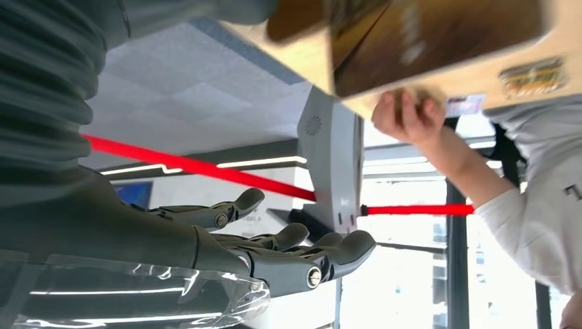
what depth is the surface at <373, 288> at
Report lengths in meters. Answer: 3.40
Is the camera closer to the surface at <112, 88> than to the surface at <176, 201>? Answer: Yes.
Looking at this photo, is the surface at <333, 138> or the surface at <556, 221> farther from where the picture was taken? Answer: surface at <333, 138>
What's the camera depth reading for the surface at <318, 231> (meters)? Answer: 1.17
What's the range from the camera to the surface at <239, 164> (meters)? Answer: 3.83
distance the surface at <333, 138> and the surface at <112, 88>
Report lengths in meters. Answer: 1.99
